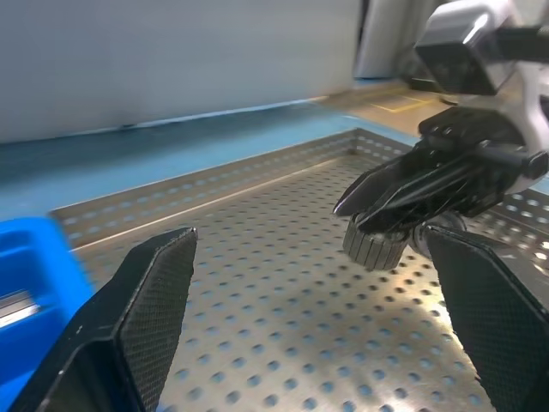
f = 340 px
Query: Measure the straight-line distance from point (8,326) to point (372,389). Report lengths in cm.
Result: Roughly 20 cm.
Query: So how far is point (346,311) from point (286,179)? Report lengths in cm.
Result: Roughly 21 cm.
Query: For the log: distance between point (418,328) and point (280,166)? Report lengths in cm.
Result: Best guess: 24 cm.
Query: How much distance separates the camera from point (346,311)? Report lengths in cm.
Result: Approximately 24 cm.
